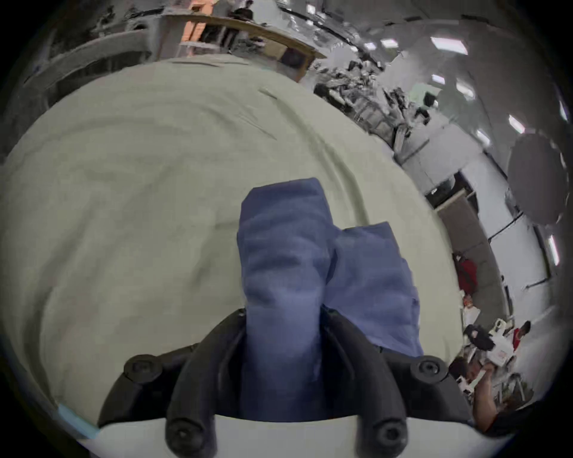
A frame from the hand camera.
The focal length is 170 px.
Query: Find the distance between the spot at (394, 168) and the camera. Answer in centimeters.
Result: 67.5
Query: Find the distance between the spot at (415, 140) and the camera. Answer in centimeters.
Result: 269.6
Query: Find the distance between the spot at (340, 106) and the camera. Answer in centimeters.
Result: 280.3
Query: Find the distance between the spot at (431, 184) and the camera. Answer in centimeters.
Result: 223.9
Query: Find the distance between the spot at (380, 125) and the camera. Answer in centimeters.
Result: 328.6
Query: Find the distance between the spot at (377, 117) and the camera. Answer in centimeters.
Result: 321.4
